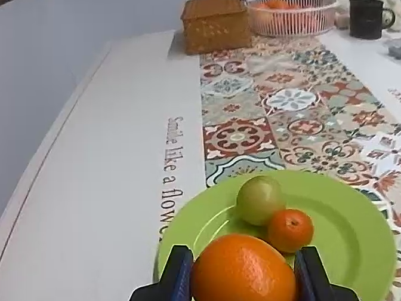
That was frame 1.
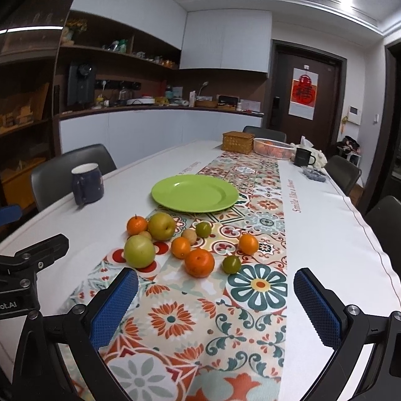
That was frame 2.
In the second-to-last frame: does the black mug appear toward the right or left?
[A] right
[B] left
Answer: A
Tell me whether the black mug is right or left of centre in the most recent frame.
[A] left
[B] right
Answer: A
